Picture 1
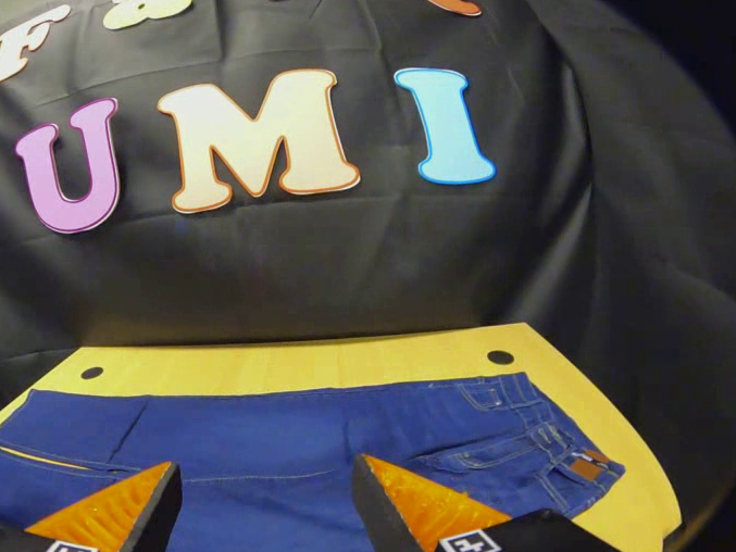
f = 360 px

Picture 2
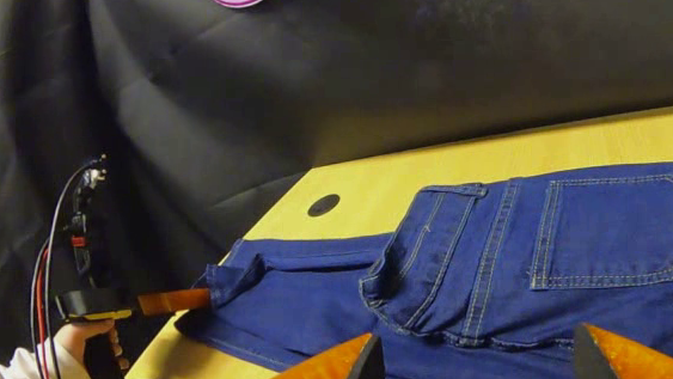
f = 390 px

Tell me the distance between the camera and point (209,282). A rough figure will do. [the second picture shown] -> around 48 cm
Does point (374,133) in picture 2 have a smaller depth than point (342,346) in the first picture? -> yes
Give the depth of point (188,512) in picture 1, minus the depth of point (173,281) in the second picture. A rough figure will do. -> -58 cm
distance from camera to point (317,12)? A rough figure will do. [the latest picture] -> around 47 cm
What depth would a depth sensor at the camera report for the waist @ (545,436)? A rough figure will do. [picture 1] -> around 39 cm
